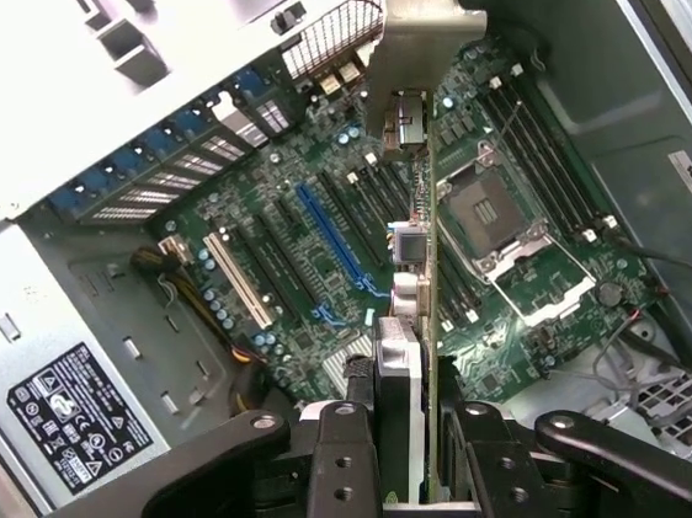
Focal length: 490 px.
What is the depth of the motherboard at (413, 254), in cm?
40.2
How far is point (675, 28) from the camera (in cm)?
25.0
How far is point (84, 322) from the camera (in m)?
0.248
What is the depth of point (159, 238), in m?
0.392
